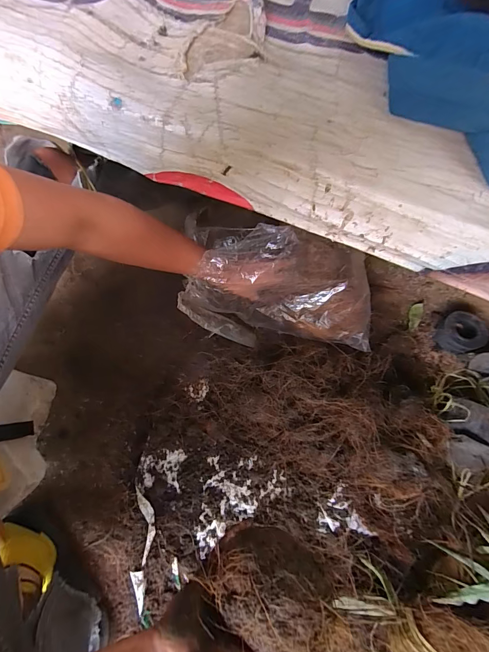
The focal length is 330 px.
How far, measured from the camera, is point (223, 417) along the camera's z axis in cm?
63.1

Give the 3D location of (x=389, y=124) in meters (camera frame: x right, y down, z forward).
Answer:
(0.172, -0.242, 0.424)

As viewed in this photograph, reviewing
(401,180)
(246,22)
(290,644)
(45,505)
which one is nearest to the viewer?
(290,644)

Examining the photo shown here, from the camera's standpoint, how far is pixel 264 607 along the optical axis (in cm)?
22.9

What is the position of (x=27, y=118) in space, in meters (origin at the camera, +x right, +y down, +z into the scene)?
(-0.325, -0.308, 0.468)

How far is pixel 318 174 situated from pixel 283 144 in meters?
0.055

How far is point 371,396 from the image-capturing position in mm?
587

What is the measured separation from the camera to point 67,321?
2.208 ft

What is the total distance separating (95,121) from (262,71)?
23.0 cm

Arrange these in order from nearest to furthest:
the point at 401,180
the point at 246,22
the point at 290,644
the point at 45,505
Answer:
the point at 290,644
the point at 401,180
the point at 246,22
the point at 45,505

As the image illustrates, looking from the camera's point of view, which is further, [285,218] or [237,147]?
[285,218]

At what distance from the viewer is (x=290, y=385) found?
61.5cm

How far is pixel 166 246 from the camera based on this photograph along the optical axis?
17.29 inches

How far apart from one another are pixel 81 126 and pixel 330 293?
469 millimetres

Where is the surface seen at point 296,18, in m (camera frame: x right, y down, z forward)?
(0.066, -0.414, 0.468)

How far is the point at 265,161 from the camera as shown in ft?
1.343

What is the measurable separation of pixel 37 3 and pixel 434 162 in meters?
0.545

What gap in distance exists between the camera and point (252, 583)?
239mm

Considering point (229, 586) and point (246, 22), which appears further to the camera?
point (246, 22)

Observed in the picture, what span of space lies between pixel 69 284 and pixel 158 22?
488 mm

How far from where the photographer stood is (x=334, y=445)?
1.912ft

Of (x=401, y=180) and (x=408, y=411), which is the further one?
(x=408, y=411)

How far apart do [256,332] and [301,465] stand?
0.273m
